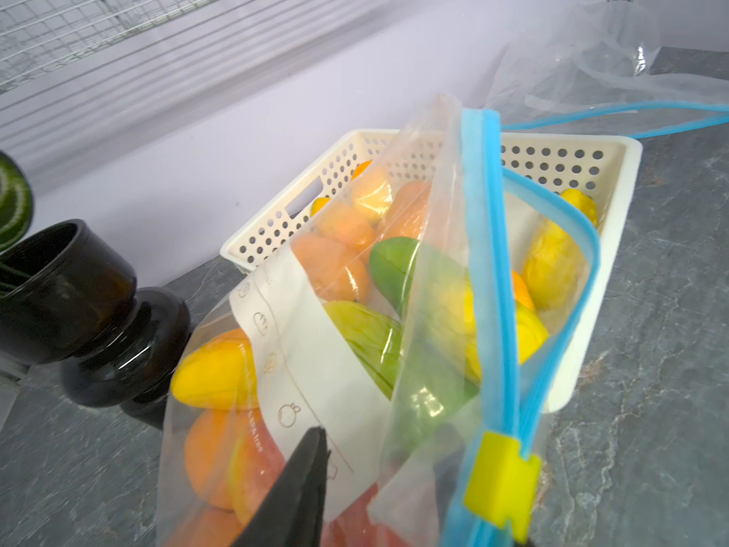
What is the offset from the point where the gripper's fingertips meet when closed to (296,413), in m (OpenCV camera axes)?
(-0.034, 0.011, 0.046)

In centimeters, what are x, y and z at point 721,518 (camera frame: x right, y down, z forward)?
(20.0, 12.8, 16.6)

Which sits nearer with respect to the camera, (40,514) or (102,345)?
(102,345)

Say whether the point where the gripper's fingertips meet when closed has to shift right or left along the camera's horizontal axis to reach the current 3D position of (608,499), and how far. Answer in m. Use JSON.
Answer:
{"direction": "right", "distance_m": 0.147}

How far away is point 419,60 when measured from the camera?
50.0cm

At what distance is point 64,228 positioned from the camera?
0.242 meters

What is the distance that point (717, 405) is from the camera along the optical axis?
7.68 inches

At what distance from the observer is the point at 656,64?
1.581 feet

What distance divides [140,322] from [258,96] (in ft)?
1.090

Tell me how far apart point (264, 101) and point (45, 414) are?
1.531ft

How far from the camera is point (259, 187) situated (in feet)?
1.658

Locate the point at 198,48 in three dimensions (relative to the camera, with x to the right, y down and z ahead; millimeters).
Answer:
(-208, -266, 390)

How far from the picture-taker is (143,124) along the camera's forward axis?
407mm

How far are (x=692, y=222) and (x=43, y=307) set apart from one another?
53.2 centimetres

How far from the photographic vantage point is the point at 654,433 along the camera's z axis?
0.197 m

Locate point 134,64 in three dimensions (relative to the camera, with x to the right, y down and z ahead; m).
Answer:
(-0.274, -0.234, 0.373)

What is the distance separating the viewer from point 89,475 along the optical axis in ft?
1.033

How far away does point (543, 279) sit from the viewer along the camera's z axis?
25.6 cm

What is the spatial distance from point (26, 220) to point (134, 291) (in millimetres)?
93

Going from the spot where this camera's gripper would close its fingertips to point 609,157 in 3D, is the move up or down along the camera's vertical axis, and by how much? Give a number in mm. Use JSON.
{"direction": "up", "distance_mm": 151}

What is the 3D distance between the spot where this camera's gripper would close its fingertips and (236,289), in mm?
135

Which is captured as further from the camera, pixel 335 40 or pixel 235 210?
pixel 235 210

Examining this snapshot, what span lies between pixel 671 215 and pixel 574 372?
10.30 inches

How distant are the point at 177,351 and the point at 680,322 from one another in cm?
41.2

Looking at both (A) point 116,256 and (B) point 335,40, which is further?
(B) point 335,40

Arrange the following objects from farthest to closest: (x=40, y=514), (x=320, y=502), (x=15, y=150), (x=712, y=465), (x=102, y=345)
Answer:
1. (x=15, y=150)
2. (x=40, y=514)
3. (x=102, y=345)
4. (x=712, y=465)
5. (x=320, y=502)

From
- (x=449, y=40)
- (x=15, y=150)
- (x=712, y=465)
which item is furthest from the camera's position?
(x=449, y=40)
